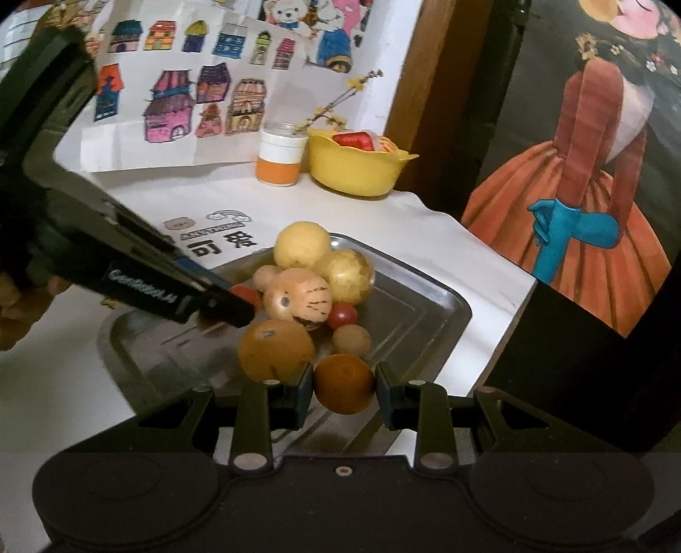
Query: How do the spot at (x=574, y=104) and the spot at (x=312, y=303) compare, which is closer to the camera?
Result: spot at (x=312, y=303)
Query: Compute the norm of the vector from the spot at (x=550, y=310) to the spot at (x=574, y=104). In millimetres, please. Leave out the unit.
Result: 543
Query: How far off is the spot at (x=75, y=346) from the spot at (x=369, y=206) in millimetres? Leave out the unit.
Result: 484
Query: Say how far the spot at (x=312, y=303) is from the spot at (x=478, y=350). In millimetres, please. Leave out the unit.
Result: 167
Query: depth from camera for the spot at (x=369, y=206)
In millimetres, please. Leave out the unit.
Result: 543
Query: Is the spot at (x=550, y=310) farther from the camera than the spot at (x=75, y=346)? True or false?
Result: True
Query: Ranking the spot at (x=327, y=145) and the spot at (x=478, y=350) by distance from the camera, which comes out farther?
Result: spot at (x=327, y=145)
